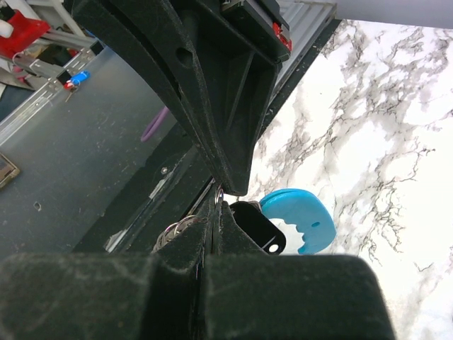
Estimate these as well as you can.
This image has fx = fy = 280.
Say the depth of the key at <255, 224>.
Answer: roughly 153mm
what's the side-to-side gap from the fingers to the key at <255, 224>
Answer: 21mm right
